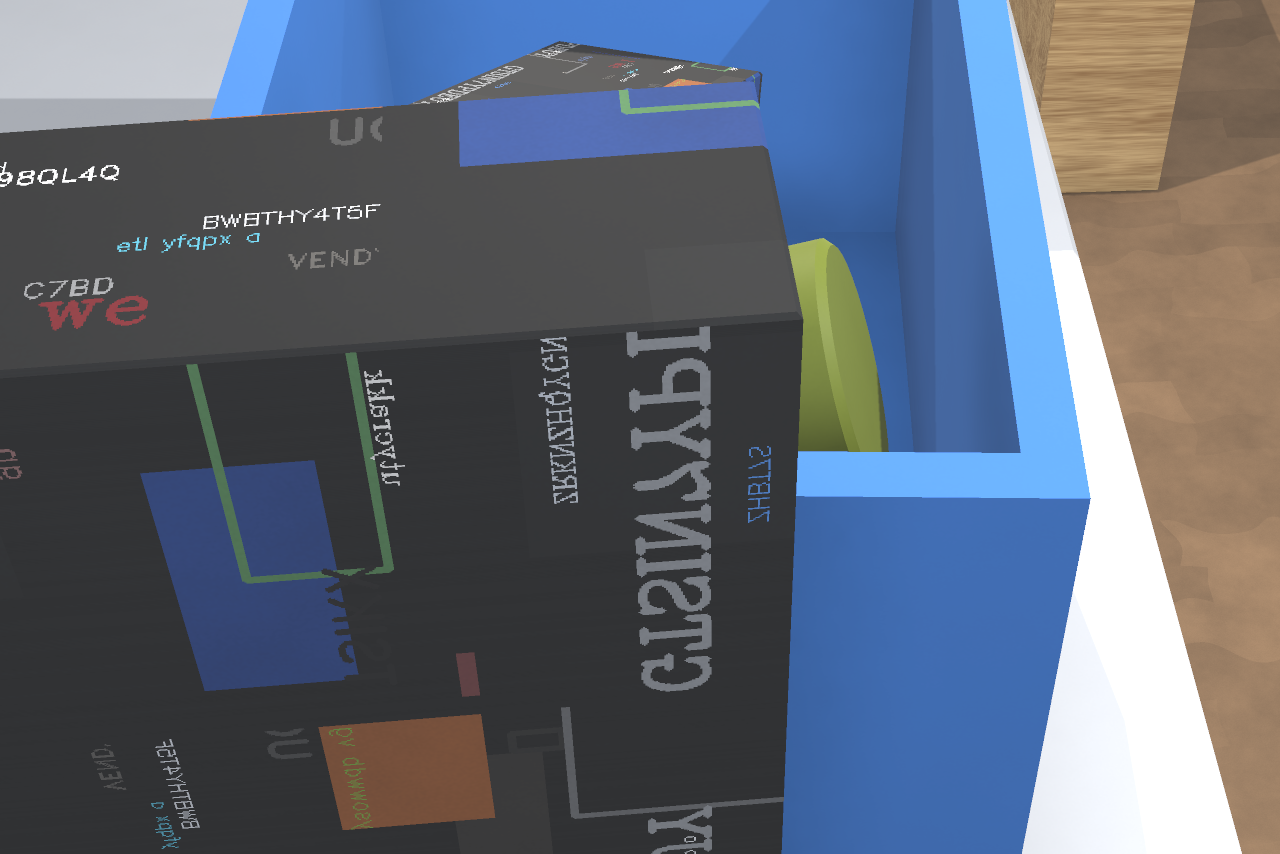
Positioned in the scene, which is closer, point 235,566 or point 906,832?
point 235,566

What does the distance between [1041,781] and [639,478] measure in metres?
0.29

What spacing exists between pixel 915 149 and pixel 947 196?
0.10m

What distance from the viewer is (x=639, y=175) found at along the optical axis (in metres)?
0.29

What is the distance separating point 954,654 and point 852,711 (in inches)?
1.16

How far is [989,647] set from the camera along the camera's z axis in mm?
423

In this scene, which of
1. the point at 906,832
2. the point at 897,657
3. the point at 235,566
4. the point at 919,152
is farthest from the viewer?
the point at 919,152

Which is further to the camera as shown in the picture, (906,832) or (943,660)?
(906,832)

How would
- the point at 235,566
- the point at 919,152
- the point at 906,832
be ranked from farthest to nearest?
the point at 919,152 → the point at 906,832 → the point at 235,566

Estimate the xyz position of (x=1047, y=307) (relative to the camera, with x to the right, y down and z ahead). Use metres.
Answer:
(0.089, -0.026, 0.430)

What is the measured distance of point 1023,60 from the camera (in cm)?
79.2

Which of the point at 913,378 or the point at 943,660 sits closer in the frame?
the point at 943,660

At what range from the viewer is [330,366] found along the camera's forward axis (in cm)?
26.8

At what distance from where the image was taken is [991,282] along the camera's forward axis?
1.462ft

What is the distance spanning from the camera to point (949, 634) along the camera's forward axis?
1.379ft

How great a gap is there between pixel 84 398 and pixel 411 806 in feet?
0.35

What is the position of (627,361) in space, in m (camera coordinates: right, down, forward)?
(-0.002, -0.009, 0.271)

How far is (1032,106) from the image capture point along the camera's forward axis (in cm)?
76.8

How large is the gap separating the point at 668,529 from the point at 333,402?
5.5 cm

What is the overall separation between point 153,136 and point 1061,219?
47.7 centimetres

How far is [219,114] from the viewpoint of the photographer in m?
0.49

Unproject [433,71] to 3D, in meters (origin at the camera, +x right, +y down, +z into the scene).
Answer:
(-0.070, -0.120, 0.670)

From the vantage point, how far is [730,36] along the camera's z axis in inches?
25.80
